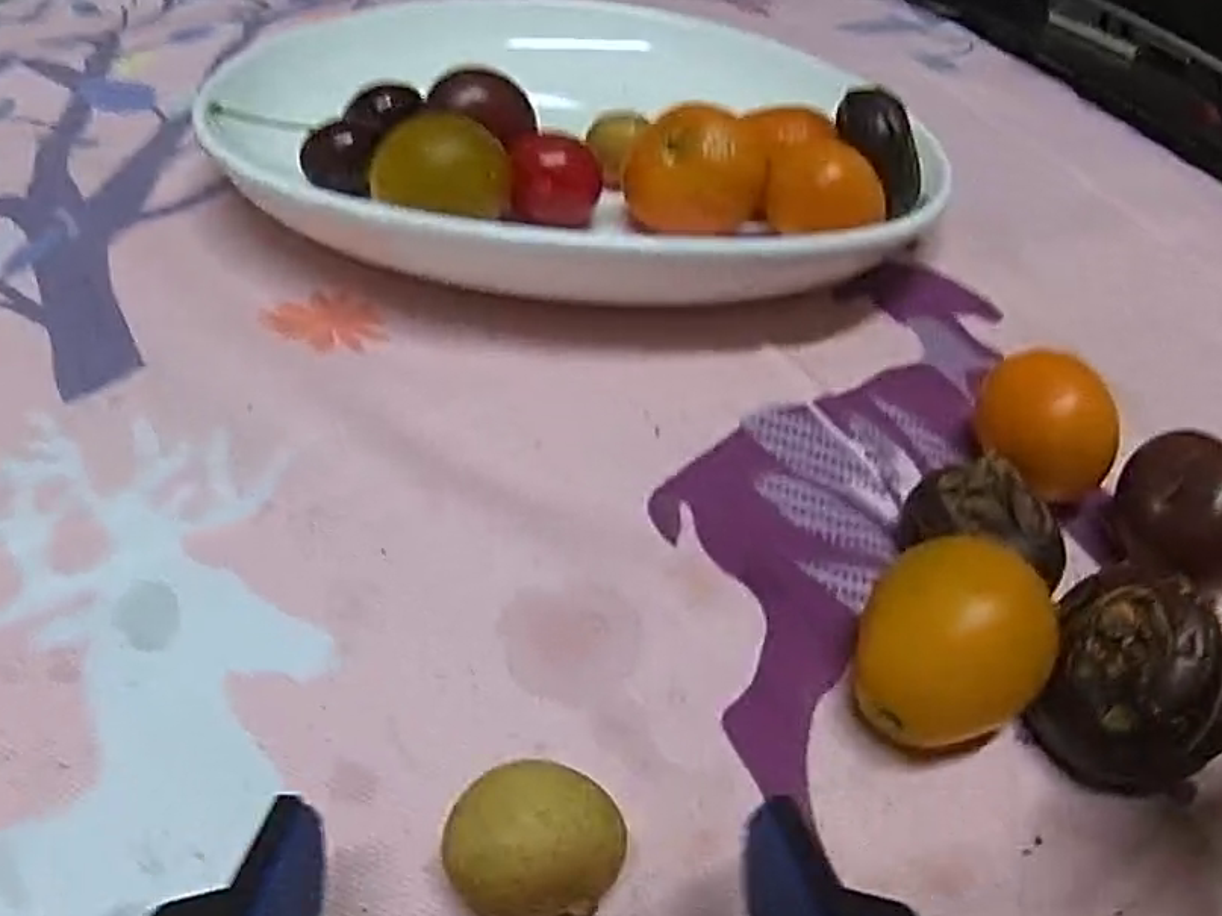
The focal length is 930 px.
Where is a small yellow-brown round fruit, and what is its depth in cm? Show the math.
Position in the image: (535, 844)
Edge pixels: (459, 797), (603, 897)
Span in pixels = √((603 − 459)² + (897 − 797)²) = 175 px
Physical span ≈ 2.6 cm
Distance from the camera = focal length × physical span / span in pixels = 930 × 2.6 / 175 = 13.8 cm
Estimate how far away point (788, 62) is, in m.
0.342
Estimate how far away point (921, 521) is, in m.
0.183
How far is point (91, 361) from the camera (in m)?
0.217
